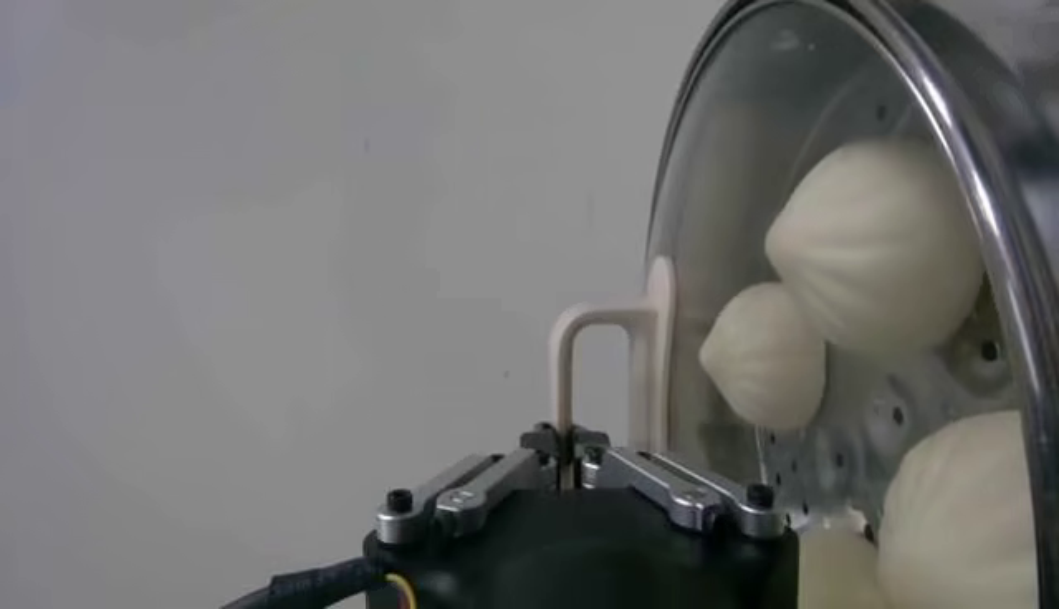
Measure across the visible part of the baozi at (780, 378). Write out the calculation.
Actual size ~ 6.9 cm
Edges: (727, 307), (810, 418)
Size in the image = sqrt((810 - 727)**2 + (418 - 307)**2) = 139 px
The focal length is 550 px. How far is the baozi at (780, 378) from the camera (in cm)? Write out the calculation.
Depth = focal length * actual size / size in the image = 550 * 6.9 / 139 = 27.3 cm
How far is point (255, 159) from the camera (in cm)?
52.0
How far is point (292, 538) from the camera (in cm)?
58.3
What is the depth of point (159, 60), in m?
0.506
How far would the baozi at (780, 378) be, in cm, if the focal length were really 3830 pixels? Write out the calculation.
Depth = focal length * actual size / size in the image = 3830 * 6.9 / 139 = 190.1 cm
